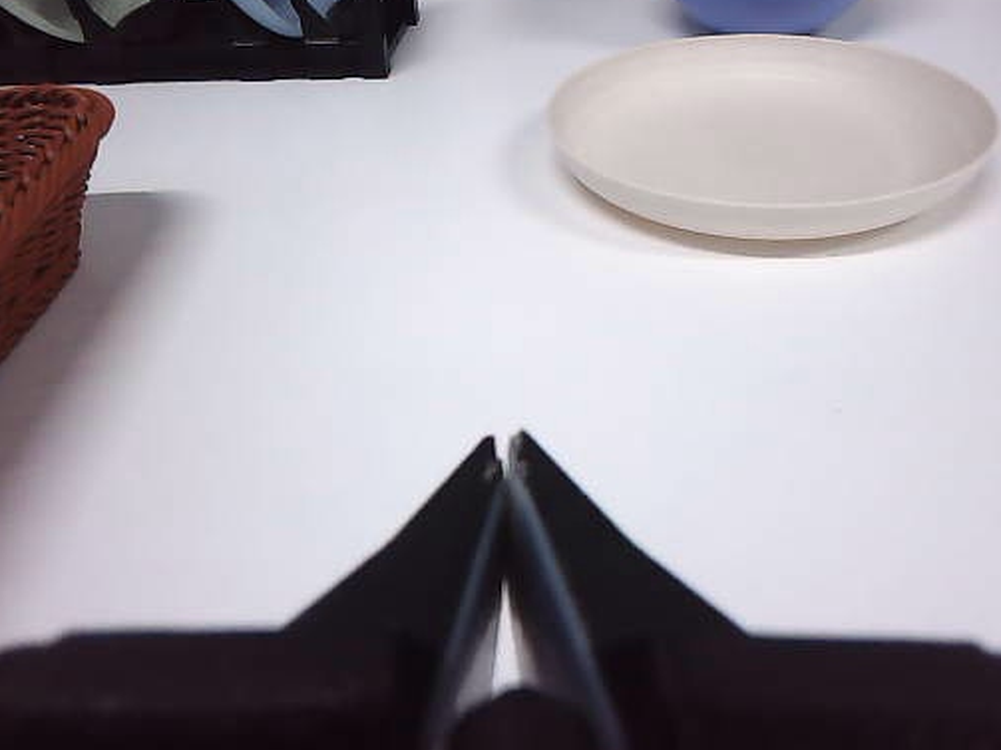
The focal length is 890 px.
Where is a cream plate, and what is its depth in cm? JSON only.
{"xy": [741, 138], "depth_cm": 45.2}
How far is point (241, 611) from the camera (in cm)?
24.1
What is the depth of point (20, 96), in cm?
38.0
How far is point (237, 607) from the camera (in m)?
0.243
